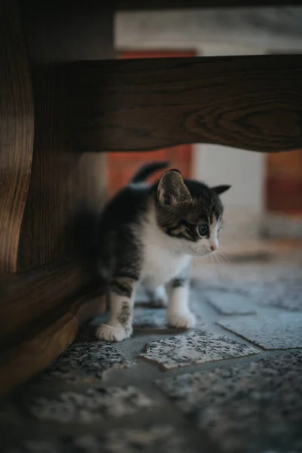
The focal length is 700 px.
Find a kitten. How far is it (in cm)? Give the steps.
Pixel: (155, 244)
Endpoints: (117, 340), (182, 177)
Size in pixels = √((182 - 117)² + (340 - 177)²) = 175 px
Real size ≈ 17.6 cm
Distance from the camera = focal length × real size / size in pixels = 700 × 17.6 / 175 = 70.4 cm
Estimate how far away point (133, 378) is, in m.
0.550
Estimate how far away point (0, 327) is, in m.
0.525
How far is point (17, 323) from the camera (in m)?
0.548
